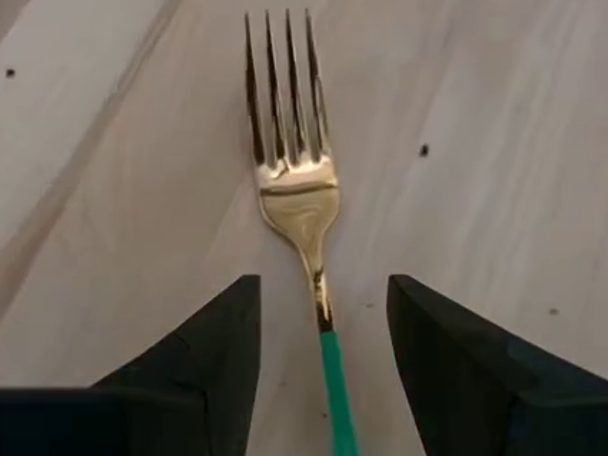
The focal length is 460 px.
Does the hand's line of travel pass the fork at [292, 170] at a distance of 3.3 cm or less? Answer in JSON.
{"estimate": true}
